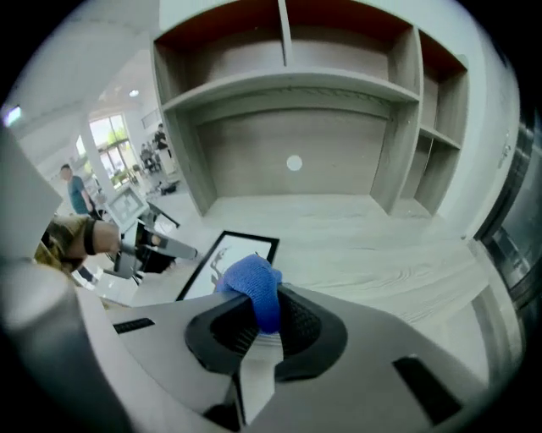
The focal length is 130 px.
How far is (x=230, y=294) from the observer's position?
0.275 ft

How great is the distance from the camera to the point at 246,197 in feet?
1.552

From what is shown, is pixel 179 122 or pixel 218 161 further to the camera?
pixel 218 161

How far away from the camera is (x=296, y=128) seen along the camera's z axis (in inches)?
12.78

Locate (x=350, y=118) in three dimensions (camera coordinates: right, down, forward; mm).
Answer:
(231, -292, 278)

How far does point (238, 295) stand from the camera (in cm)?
8.3

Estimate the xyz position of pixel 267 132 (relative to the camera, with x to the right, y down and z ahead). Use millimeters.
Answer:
(-10, -262, 341)

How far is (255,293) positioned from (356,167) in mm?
478

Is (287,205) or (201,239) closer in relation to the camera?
(201,239)

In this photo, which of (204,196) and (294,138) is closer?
(294,138)

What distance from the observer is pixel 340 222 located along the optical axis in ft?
1.047

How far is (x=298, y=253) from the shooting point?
0.262 metres

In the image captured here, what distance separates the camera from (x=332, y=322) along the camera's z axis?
4.9cm

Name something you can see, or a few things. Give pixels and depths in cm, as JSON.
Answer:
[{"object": "soft blue cloth", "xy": [251, 284], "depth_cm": 8.8}]

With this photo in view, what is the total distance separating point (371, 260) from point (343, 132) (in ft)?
1.182

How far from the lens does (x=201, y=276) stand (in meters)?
0.229

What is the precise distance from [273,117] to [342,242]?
38.3cm

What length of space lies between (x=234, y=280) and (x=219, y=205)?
396 mm
